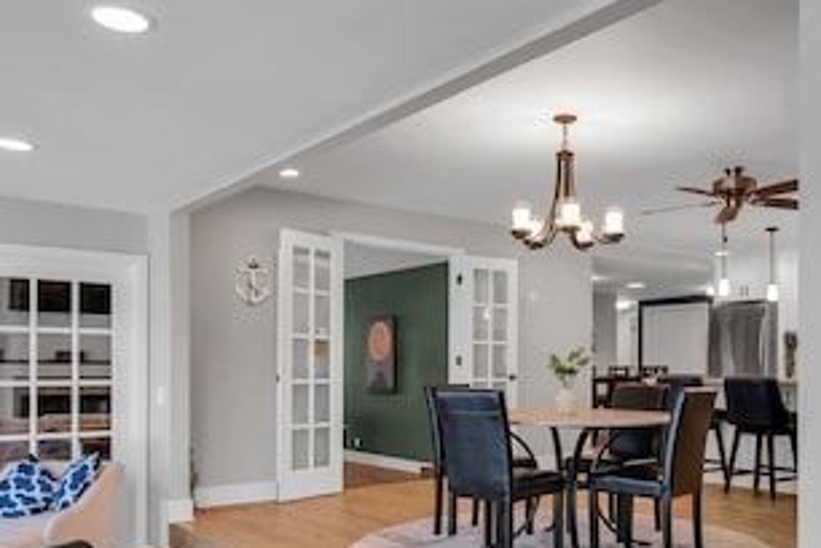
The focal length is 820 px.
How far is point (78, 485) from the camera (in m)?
4.72
